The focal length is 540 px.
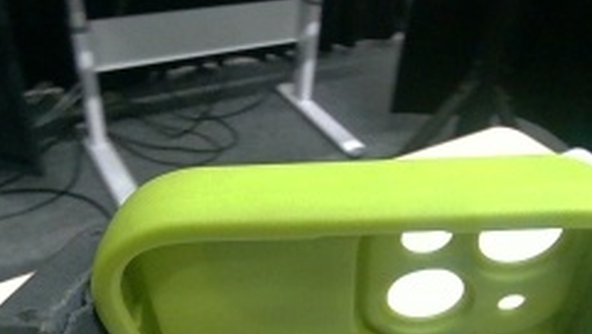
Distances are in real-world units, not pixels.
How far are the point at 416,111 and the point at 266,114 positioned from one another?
0.55 meters

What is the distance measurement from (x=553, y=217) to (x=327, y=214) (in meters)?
0.03

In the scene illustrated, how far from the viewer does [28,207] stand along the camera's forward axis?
1.49 m

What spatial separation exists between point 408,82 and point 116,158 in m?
0.93

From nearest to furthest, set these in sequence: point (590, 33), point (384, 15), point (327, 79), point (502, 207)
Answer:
point (502, 207) → point (590, 33) → point (327, 79) → point (384, 15)

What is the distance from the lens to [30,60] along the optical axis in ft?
5.88

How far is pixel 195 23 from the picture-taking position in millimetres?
1717

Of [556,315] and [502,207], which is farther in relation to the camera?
[556,315]

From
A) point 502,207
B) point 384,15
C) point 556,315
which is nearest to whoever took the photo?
point 502,207

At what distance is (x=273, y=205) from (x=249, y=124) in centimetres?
185.6

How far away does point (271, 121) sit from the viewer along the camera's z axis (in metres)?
1.94

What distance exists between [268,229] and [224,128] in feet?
6.01

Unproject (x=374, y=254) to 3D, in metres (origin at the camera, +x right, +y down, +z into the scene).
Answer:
(0.012, 0.013, 0.077)

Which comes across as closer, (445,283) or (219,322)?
(219,322)

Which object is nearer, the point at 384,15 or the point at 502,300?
the point at 502,300

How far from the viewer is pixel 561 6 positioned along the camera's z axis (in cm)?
129.8

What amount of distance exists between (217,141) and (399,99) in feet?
2.01

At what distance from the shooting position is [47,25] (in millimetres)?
1756

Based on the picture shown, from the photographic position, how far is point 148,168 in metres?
1.66

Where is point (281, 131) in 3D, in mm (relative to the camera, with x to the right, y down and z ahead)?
(-50, -121, 1887)

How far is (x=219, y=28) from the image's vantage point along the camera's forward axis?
1764mm

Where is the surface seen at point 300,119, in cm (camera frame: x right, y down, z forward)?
(1.9, -17.1, 196.8)

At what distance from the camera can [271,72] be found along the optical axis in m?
2.24
